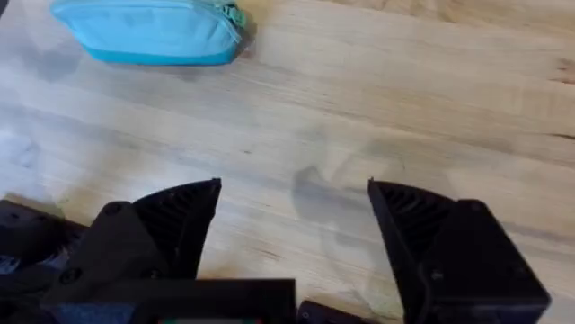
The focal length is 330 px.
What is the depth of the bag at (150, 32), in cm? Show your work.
True size ≈ 23.0 cm
Endpoints: (72, 32), (253, 32)
Apparent size = 253 − 72 = 181 px
Distance = focal length × true size ÷ apparent size = 330 × 23.0 ÷ 181 = 41.9 cm
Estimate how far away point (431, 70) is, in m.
0.398
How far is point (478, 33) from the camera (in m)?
0.388
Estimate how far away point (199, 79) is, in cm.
45.3
